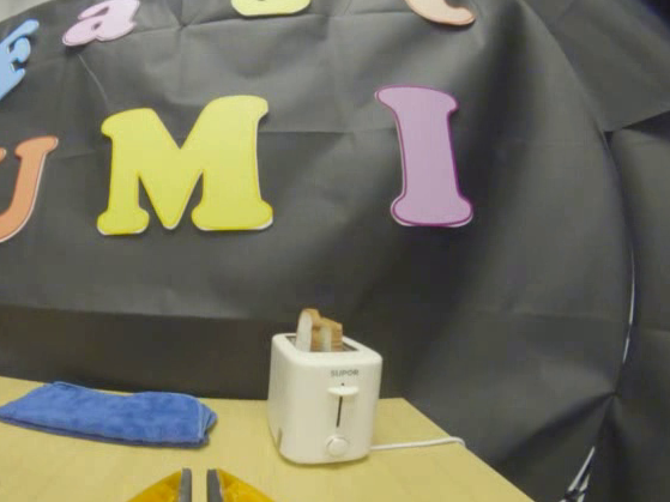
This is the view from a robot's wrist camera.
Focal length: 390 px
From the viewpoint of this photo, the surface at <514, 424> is 0.72m away.
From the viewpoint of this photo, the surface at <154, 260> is 0.71m away.
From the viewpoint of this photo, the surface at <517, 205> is 0.76m away.
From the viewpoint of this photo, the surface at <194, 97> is 0.77m away.
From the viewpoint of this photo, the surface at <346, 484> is 0.40m away.
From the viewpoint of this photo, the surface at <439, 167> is 0.74m away.
